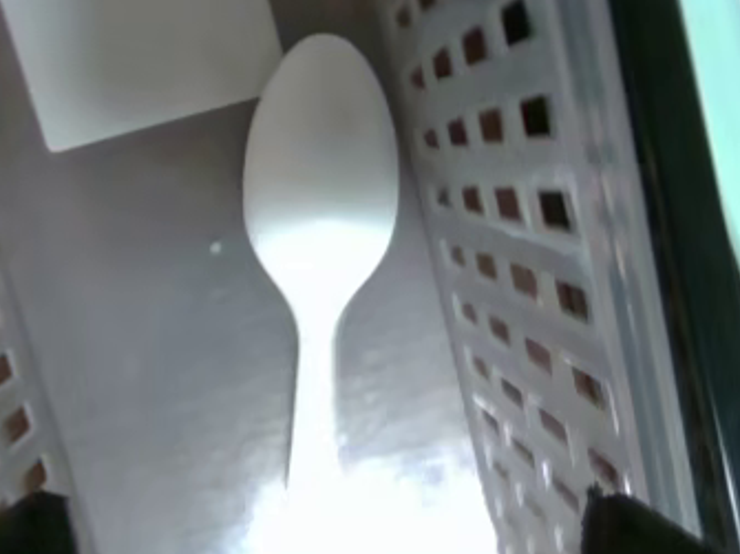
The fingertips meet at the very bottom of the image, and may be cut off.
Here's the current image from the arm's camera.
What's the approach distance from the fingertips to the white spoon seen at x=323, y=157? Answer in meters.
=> Roughly 0.099 meters.
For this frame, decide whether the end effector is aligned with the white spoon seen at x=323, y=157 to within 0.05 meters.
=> Yep.
